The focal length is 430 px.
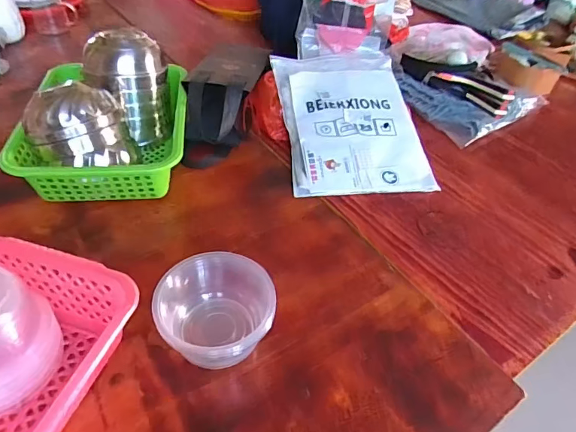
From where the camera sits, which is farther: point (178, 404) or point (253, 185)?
point (253, 185)

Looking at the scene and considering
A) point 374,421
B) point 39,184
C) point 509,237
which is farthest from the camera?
point 509,237

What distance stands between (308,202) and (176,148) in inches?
7.85

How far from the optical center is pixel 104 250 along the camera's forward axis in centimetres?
53.2

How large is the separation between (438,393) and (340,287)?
0.499 ft

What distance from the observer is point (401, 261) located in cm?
55.9

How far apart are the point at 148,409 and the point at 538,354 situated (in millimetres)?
419

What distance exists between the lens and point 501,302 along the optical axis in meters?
0.528

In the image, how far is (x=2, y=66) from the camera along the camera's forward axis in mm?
818

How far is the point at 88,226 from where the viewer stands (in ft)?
1.843

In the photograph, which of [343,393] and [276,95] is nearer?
[343,393]

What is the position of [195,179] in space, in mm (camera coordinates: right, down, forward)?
(-139, -55, 649)

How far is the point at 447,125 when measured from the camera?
0.813m

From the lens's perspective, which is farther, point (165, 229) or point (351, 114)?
point (351, 114)

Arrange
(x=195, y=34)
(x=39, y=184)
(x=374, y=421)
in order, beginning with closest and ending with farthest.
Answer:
(x=374, y=421) < (x=39, y=184) < (x=195, y=34)

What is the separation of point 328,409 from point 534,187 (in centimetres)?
50.3

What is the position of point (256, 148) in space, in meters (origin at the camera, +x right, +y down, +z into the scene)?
(-0.052, -0.113, 0.722)

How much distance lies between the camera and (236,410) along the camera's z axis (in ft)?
1.356

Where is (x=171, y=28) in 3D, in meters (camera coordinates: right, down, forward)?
(-0.294, -0.475, 1.093)

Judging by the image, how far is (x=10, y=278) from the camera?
0.392 metres

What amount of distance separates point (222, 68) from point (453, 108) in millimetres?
437

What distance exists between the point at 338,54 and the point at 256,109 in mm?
199

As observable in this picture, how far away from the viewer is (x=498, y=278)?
1.831 ft
